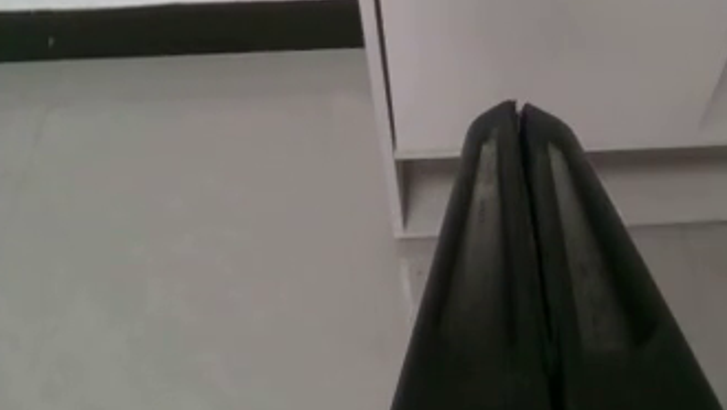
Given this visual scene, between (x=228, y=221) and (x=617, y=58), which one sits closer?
(x=617, y=58)

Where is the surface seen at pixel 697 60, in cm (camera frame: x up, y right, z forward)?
(8.6, 19.7, 39.8)

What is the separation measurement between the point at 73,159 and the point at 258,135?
15.6cm

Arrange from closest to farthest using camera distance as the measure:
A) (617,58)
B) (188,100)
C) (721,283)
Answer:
(617,58) → (721,283) → (188,100)

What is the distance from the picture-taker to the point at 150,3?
644 mm

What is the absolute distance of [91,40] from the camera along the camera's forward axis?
0.671 meters

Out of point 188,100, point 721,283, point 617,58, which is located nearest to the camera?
point 617,58

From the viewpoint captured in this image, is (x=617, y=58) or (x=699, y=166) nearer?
(x=617, y=58)

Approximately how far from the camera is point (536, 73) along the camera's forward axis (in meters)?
0.412

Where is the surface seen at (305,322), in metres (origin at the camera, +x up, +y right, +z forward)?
(-0.087, -0.042, 0.552)

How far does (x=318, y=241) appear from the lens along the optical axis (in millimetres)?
584

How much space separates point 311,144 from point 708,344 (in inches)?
14.15

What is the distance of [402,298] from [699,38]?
0.948ft

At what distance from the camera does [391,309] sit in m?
0.551

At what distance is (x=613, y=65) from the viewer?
404 mm

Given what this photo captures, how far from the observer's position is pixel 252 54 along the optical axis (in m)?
0.682

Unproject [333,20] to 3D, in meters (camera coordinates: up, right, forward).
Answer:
(0.167, -0.026, 0.646)

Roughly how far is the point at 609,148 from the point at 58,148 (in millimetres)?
464

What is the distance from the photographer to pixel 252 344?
547 millimetres

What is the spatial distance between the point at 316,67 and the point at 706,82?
360mm

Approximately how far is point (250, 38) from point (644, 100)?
1.235ft

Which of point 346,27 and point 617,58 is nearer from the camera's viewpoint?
point 617,58

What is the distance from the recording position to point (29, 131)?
0.663 meters
